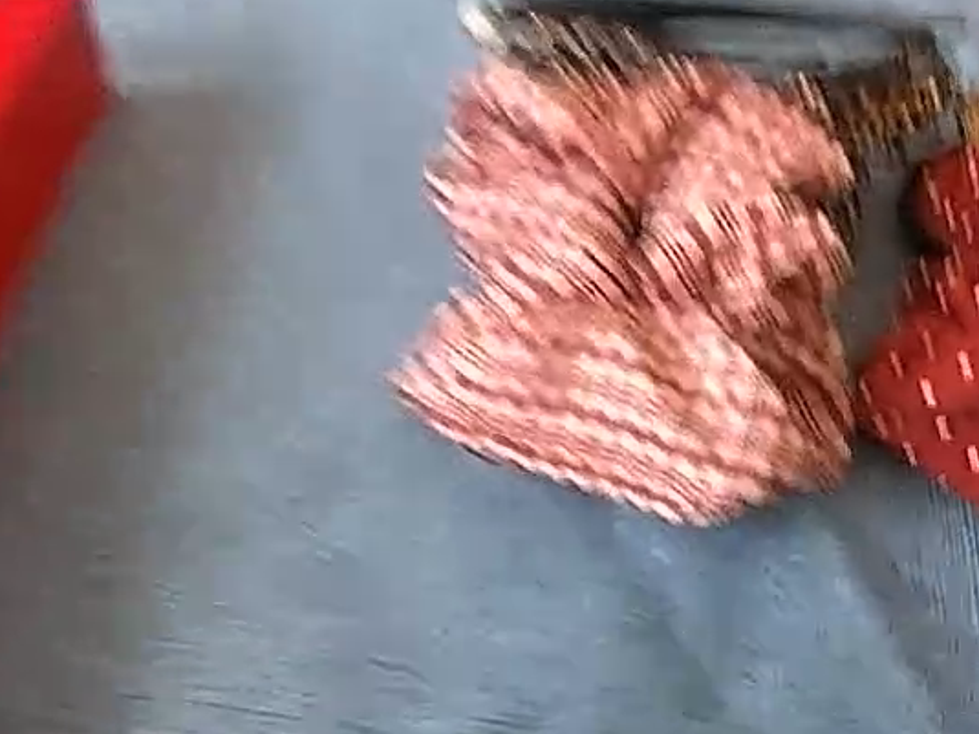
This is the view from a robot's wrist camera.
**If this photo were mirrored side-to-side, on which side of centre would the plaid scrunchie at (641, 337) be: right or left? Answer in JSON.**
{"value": "left"}

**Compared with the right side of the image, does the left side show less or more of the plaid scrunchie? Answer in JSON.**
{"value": "less"}

